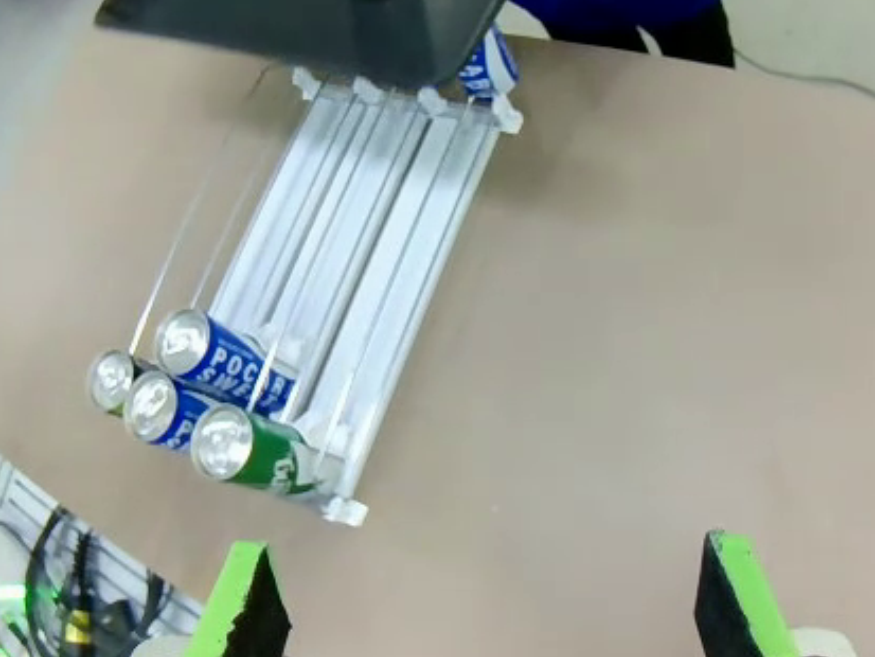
- object width the green can seen at [244, 450]: 5 cm.
